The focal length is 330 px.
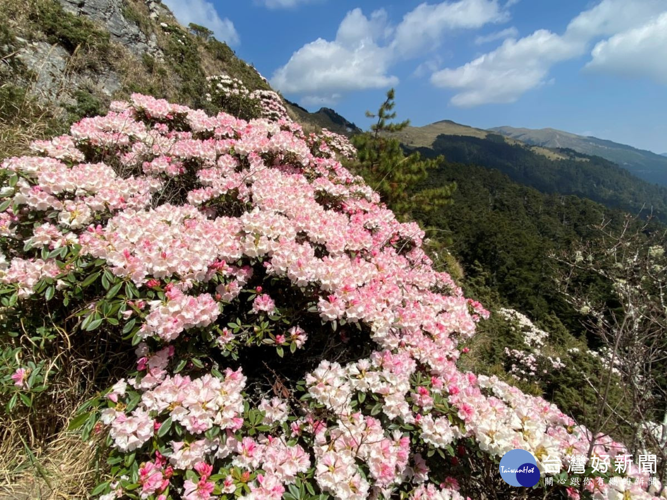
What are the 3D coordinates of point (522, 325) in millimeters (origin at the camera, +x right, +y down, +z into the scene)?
(8040, 3200, 13984)

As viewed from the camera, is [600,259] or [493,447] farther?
[600,259]

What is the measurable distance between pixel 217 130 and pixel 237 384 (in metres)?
2.95

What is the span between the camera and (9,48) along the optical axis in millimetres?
4730

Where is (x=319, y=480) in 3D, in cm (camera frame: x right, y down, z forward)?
(-6, 106, 151)

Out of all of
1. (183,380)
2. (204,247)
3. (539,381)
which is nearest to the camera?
(183,380)

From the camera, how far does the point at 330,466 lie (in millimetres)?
1554

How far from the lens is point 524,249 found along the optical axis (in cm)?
4034

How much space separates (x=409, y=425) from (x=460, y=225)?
4575 cm

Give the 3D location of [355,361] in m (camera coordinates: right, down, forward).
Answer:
(0.15, 0.74, 2.19)

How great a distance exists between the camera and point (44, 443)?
6.68 feet

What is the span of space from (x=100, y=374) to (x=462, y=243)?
42.8 metres

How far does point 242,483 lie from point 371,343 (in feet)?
3.80

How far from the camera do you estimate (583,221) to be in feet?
204

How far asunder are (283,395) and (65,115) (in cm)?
516

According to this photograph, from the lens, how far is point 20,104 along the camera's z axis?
159 inches

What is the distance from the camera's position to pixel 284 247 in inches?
82.2

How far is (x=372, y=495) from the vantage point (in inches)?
65.8

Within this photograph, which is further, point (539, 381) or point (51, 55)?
point (539, 381)

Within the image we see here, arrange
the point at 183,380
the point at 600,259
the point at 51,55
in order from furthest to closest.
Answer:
1. the point at 600,259
2. the point at 51,55
3. the point at 183,380

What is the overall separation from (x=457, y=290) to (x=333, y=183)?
1808 mm

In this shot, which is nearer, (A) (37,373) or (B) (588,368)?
(A) (37,373)

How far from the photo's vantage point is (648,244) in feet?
26.9
